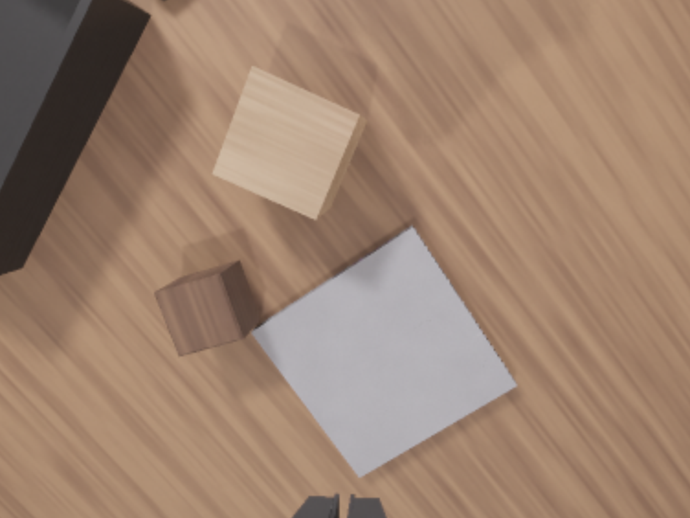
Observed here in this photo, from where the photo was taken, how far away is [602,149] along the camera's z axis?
228 millimetres

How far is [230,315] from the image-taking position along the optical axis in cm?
23.0

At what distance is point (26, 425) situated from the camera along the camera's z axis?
0.286 metres

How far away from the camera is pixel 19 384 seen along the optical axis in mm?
281

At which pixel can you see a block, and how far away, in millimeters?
[289,144], 201 millimeters

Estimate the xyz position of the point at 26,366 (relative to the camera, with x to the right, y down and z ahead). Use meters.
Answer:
(-0.155, 0.052, 0.279)

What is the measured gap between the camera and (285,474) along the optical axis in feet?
0.907

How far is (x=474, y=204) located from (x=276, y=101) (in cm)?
9.7

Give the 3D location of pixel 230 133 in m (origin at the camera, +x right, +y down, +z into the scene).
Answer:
(-0.041, -0.046, 0.202)

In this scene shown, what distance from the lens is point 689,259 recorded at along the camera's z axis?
233 mm

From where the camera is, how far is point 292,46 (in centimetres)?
23.4

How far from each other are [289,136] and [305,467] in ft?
0.547

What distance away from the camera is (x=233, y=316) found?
0.757 ft

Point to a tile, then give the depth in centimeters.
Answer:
(384,353), 25.0 centimeters

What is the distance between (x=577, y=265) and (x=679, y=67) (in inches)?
3.68
